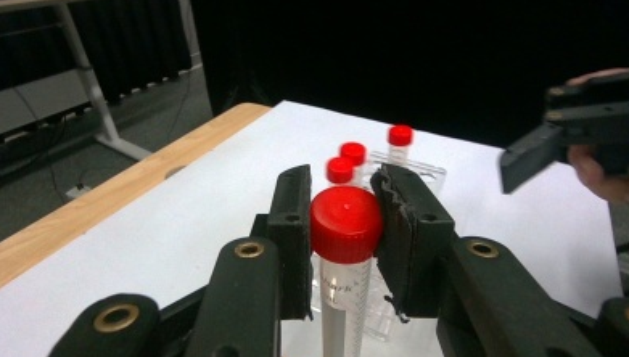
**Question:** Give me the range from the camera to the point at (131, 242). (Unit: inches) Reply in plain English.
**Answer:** The z-distance from the camera to the point at (131, 242) is 14.4 in.

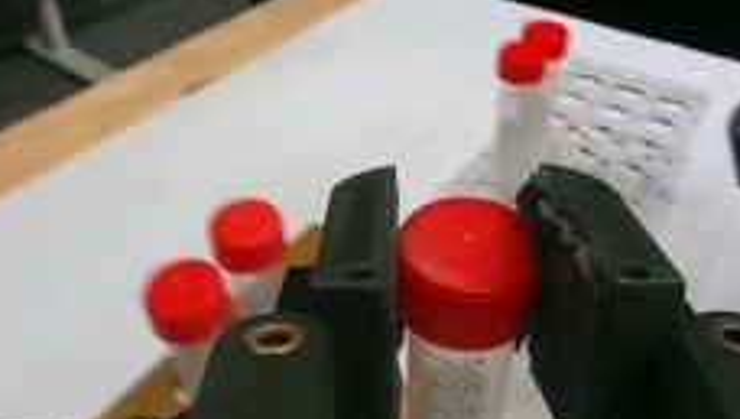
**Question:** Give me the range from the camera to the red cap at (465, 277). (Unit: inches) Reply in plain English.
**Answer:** The z-distance from the camera to the red cap at (465, 277) is 3.5 in.

